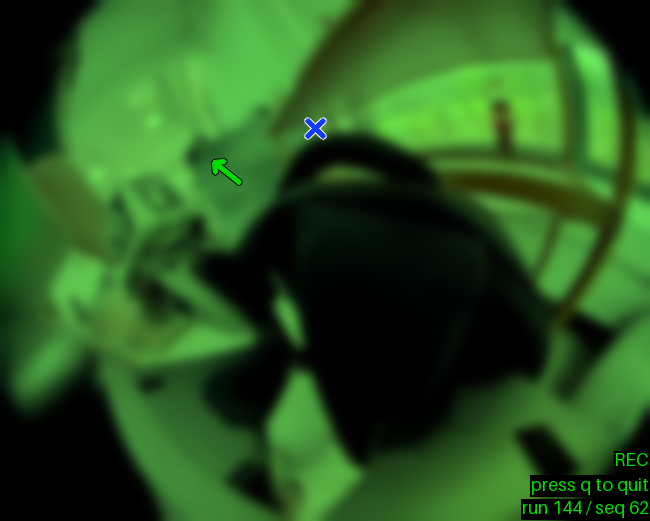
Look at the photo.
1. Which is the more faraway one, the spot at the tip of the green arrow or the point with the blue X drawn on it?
point with the blue X drawn on it
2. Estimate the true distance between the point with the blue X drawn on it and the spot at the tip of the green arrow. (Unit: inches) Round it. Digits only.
19
